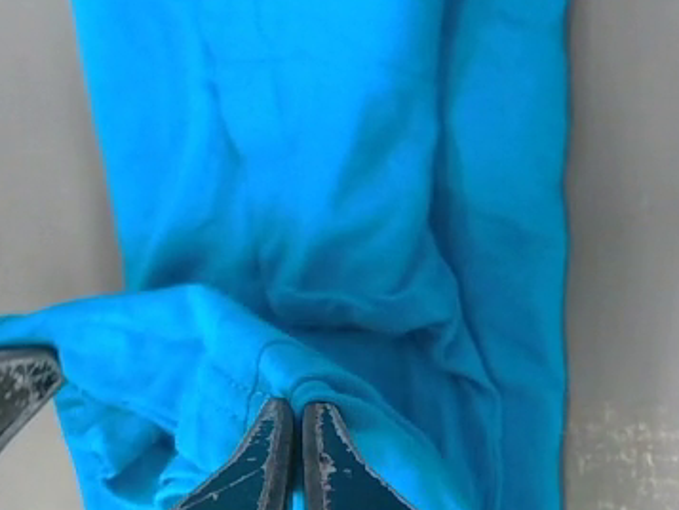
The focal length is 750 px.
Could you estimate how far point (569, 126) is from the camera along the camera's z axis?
0.654ft

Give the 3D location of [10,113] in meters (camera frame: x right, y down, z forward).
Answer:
(-0.136, -0.058, 0.308)

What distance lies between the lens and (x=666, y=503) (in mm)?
197

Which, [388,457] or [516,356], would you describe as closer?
[388,457]

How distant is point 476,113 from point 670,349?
79 mm

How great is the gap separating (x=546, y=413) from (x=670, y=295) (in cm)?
4.5

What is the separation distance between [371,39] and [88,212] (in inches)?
5.75

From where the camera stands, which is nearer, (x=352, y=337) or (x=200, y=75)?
(x=352, y=337)

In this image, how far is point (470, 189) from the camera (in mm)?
203

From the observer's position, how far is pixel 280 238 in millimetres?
225

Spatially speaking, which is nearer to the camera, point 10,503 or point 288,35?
point 288,35

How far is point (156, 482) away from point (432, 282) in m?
0.103

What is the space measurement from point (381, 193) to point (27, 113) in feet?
0.566

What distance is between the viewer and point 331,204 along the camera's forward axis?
8.38 inches

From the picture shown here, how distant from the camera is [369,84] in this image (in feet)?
0.665

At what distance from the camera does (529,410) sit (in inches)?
8.10

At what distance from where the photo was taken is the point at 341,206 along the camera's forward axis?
0.211 m

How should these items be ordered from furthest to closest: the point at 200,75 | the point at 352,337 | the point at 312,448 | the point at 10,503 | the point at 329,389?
1. the point at 10,503
2. the point at 200,75
3. the point at 352,337
4. the point at 329,389
5. the point at 312,448

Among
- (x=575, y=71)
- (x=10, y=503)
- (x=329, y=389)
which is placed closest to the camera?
(x=329, y=389)

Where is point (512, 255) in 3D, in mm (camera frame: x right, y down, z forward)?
(46, 1, 202)

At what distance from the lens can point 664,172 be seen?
18.9cm

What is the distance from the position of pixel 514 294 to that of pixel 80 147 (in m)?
0.179

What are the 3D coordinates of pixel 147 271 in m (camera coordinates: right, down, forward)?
(-0.065, 0.006, 0.251)
